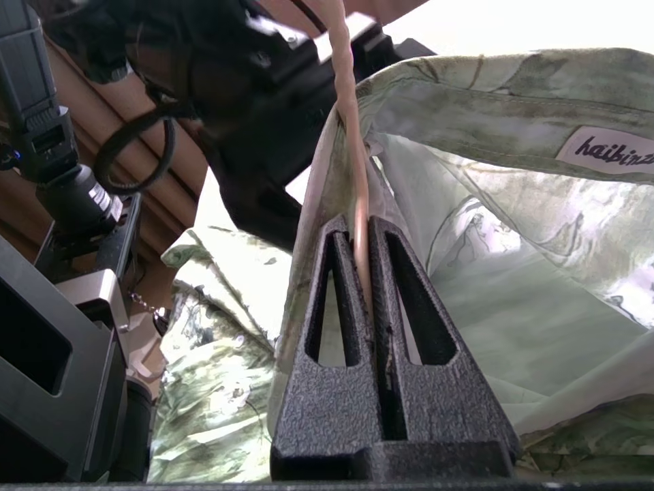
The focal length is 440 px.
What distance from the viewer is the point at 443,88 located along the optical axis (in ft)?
0.459

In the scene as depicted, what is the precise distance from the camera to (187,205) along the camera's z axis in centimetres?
164.7

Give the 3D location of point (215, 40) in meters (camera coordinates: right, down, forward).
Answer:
(-0.053, -0.097, 0.208)

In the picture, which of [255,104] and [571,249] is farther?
[571,249]

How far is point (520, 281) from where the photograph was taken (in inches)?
12.12

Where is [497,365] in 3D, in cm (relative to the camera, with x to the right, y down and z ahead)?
(10.9, 7.7, 28.0)

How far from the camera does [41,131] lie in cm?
56.6

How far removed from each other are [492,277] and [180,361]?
315 millimetres

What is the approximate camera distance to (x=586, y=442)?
0.233 meters

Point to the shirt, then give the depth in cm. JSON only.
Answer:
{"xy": [537, 287], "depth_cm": 30.0}

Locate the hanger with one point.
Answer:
(348, 101)

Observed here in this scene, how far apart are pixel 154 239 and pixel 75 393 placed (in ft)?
4.268

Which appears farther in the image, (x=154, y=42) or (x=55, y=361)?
(x=55, y=361)

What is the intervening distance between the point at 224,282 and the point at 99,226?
0.308 m

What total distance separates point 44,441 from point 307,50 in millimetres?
400

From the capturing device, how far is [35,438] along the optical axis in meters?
0.374

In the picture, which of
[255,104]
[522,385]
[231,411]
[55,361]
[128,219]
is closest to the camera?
[255,104]

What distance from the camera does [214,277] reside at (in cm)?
51.2

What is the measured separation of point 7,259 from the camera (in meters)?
0.410
